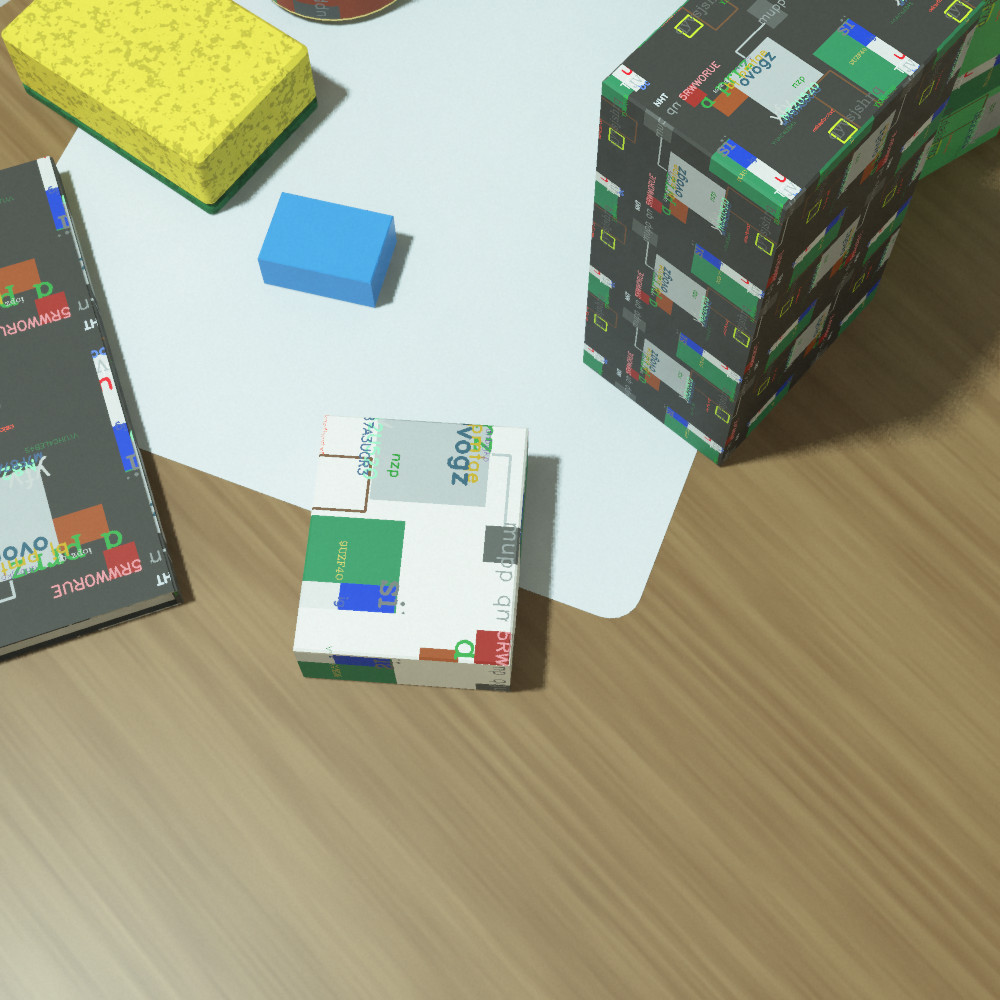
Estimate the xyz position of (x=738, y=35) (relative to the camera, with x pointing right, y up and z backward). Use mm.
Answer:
(68, 132, -478)

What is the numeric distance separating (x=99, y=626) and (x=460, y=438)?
0.143m

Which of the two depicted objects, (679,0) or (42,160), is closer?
(42,160)

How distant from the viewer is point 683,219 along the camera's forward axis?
0.498m

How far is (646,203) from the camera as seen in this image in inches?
19.93

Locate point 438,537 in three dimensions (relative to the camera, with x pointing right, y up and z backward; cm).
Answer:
(-2.1, -1.3, -56.8)

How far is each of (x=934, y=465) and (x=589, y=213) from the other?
0.164 m

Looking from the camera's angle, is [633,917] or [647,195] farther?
[633,917]

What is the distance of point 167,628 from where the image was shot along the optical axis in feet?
1.933

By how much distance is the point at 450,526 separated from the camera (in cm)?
57.0

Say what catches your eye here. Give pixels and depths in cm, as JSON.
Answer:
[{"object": "sponge", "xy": [168, 85], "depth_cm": 63.6}]

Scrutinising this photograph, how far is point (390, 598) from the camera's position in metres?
0.560

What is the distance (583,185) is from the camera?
2.163ft

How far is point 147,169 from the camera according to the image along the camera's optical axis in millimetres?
660

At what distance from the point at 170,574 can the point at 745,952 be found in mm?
232

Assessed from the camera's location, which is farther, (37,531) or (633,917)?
(37,531)

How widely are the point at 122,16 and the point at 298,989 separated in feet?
1.213

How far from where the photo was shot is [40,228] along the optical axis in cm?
63.9
